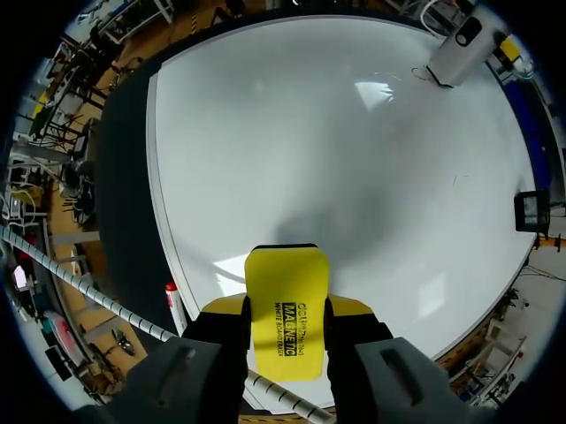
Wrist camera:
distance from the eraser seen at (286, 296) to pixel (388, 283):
0.128 m
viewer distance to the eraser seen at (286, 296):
0.089 m
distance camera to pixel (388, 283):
0.160 m
